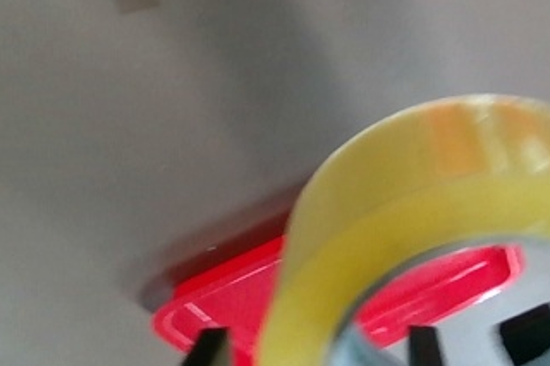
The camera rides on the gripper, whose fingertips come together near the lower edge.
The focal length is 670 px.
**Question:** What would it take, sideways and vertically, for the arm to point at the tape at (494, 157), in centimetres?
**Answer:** right 4.1, up 5.2

